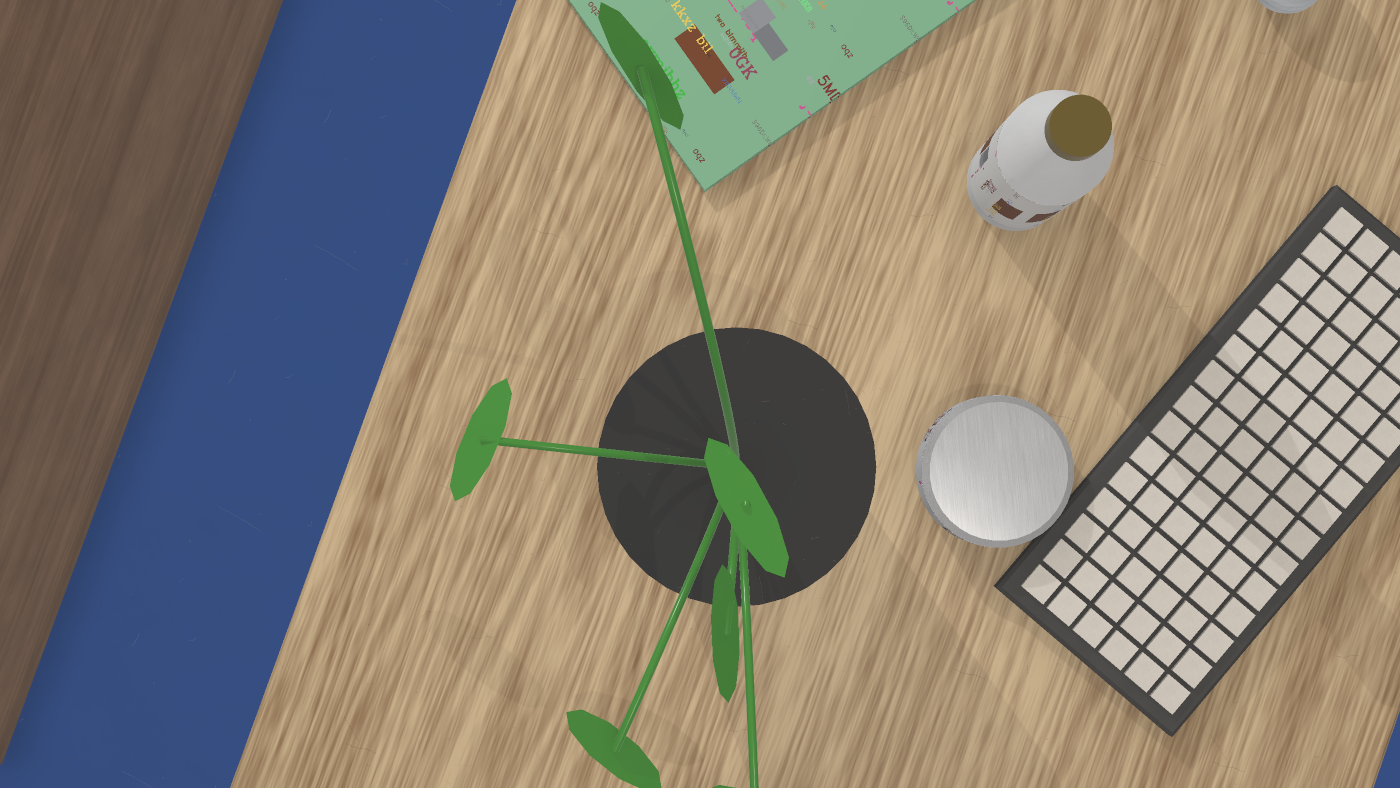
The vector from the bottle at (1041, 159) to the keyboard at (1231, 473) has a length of 0.244 metres.
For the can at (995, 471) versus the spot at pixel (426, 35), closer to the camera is the can at (995, 471).
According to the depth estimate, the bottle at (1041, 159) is 0.913 metres from the camera.
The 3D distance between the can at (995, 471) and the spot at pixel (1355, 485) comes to 0.207 metres.
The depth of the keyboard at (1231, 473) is 1.042 metres.
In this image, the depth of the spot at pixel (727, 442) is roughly 0.932 metres.
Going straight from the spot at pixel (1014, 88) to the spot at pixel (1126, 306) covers 0.141 metres.
